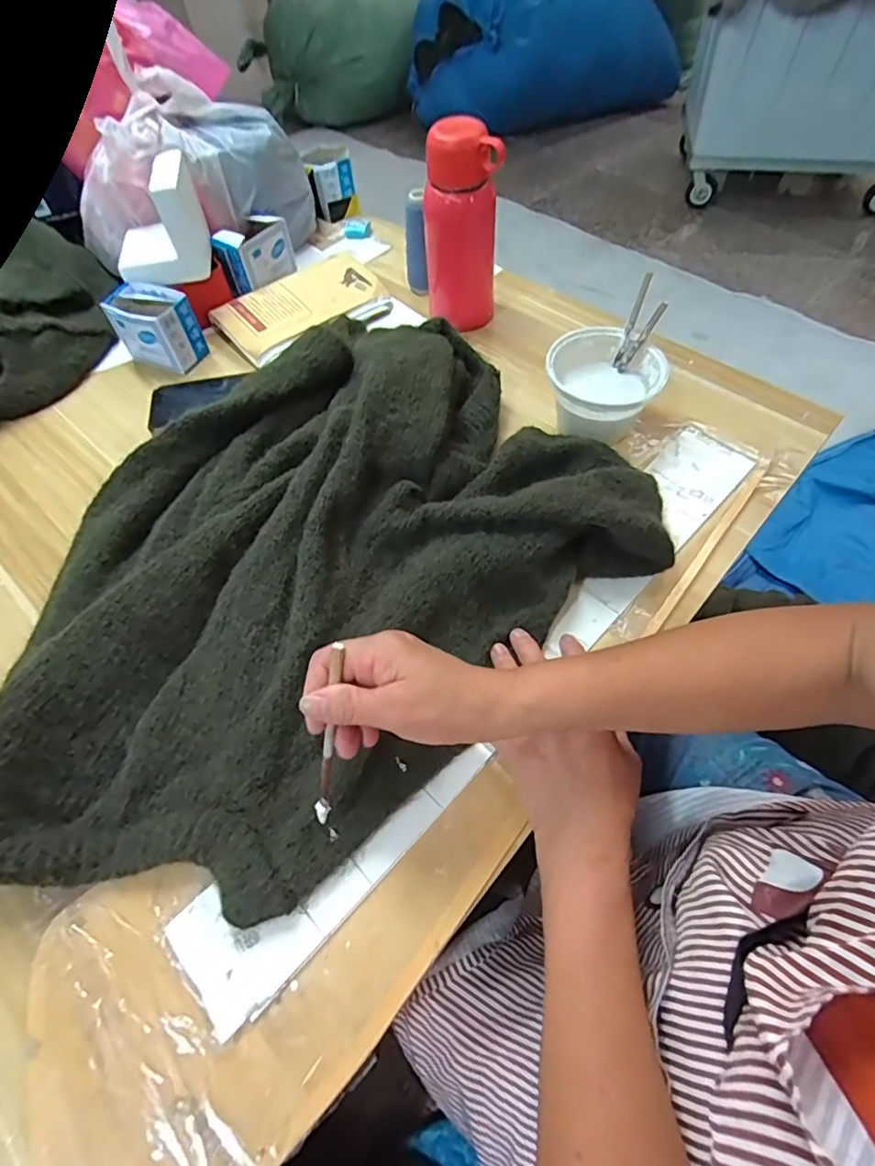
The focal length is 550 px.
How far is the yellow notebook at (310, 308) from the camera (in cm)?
70.4
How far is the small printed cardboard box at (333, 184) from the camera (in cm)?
85.3
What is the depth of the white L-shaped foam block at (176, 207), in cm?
65.6
